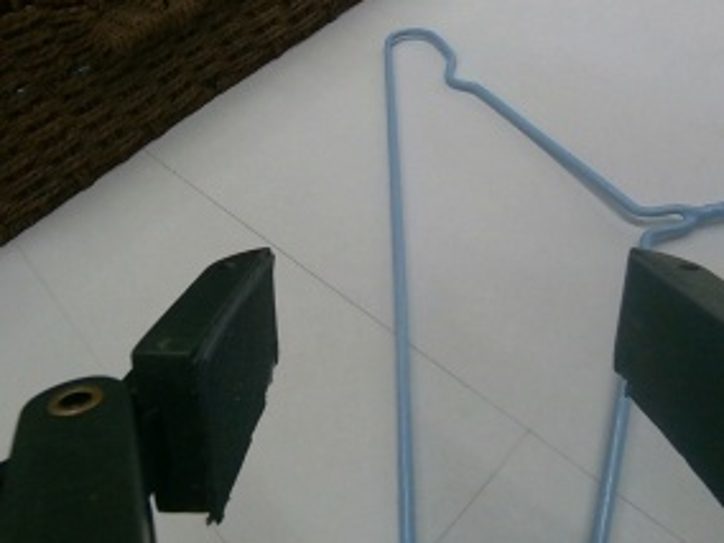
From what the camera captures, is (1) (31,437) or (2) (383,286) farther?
(2) (383,286)

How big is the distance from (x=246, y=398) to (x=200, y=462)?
0.046 feet

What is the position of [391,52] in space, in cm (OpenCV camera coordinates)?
(1.9, -13.8, 34.6)

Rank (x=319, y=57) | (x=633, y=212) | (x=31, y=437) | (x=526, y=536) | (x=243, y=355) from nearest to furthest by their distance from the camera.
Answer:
(x=31, y=437) → (x=243, y=355) → (x=526, y=536) → (x=633, y=212) → (x=319, y=57)

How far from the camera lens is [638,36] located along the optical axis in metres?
0.29

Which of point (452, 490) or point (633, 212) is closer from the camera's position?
point (452, 490)

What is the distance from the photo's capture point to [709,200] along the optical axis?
210mm

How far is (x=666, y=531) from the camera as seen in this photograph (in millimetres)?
148

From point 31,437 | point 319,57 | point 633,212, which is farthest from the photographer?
point 319,57

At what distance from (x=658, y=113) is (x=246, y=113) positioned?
23.6cm

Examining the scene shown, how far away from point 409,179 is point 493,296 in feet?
0.27

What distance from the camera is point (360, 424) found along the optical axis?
0.646 ft

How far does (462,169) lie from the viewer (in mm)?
263

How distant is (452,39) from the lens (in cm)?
33.6

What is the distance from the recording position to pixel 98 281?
290mm

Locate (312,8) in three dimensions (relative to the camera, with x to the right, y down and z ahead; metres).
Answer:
(-0.034, -0.182, 0.380)

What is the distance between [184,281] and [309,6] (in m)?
0.22

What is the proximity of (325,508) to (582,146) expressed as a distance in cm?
18.8

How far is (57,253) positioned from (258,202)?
4.68 inches

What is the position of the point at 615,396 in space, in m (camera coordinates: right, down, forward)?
(0.082, 0.040, 0.175)

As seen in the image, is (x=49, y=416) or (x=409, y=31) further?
(x=409, y=31)

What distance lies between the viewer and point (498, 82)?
29.5 cm

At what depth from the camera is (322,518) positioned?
18.1 cm
